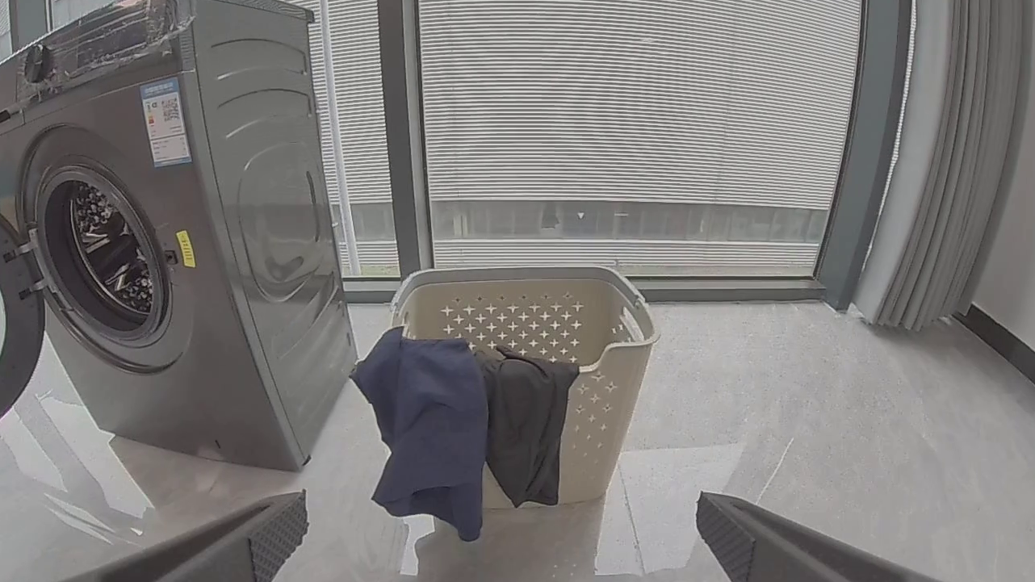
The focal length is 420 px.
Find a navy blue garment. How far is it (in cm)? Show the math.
Position in the image: (422, 388)
Edge pixels: (385, 442), (486, 424)
Size in the image = sqrt((486 - 385)^2 + (442 - 424)^2) = 103 px
Actual size ≈ 12.9 cm
Depth = focal length * actual size / size in the image = 420 * 12.9 / 103 = 52.6 cm
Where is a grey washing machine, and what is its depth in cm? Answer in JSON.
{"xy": [153, 156], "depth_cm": 45.2}
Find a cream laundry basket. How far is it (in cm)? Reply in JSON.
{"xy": [584, 315], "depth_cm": 77.1}
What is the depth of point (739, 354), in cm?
106.1
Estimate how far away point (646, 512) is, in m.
0.659
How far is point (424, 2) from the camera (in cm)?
102.7
